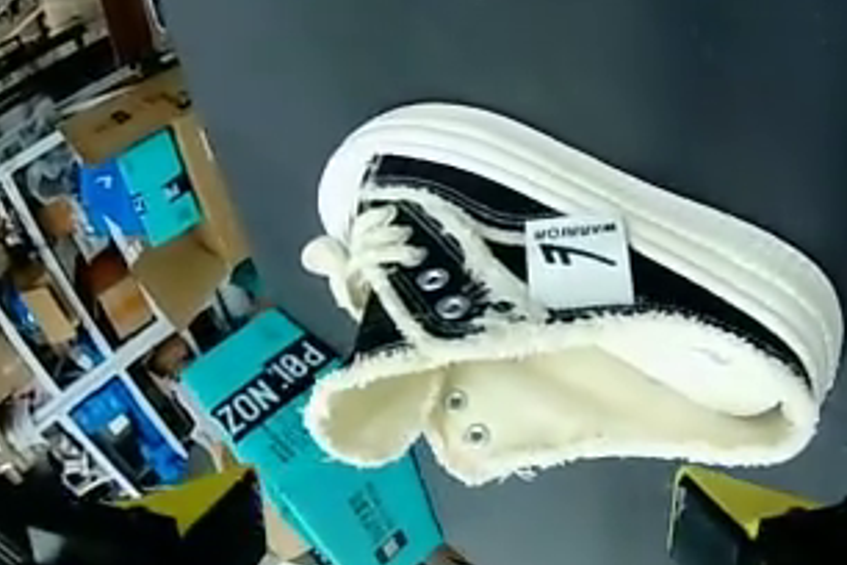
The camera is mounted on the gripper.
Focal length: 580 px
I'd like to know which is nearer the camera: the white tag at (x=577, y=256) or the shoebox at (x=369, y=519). The white tag
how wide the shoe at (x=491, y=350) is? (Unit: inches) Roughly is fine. 5 in
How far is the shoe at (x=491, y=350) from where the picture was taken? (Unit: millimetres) 179 mm
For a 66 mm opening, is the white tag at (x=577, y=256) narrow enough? Yes
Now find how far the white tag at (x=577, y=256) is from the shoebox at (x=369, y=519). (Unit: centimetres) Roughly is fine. 52 cm
